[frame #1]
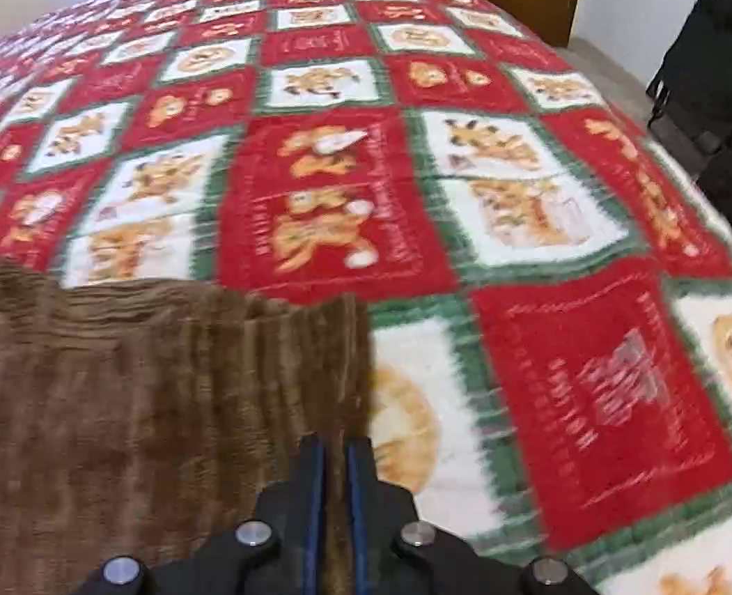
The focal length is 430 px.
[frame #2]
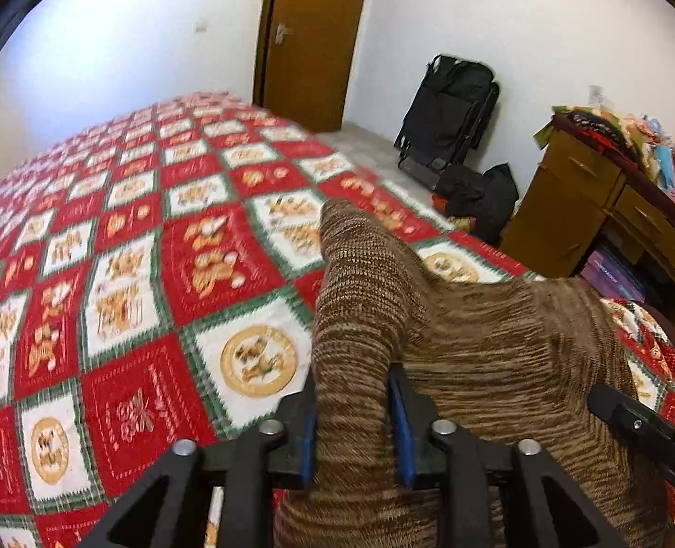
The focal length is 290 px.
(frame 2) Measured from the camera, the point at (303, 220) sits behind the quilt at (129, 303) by 97 mm.
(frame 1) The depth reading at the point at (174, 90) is 287 mm.
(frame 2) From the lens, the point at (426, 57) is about 1571 mm away.
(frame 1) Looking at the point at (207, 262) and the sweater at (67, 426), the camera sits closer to the sweater at (67, 426).
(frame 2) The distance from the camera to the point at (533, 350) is 123 mm.
